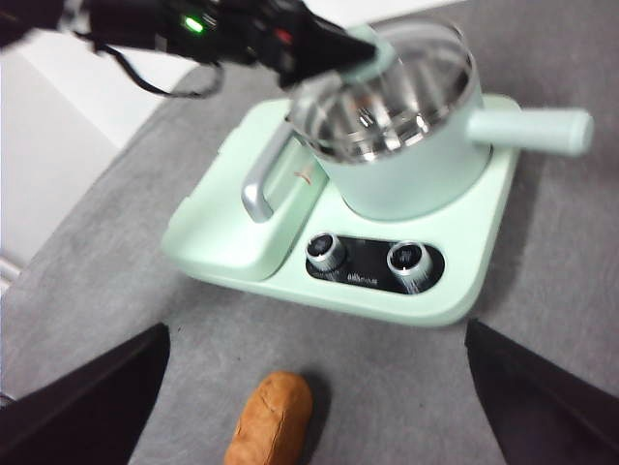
In the eye-in-hand camera, how far vertically is the potato from the gripper's approach line? Roughly is fine. Tell me briefly.
20 centimeters down in the wrist view.
Which way should I jog the tool to line it up with the potato, left or right? Tell me briefly.
From what I can see, left.
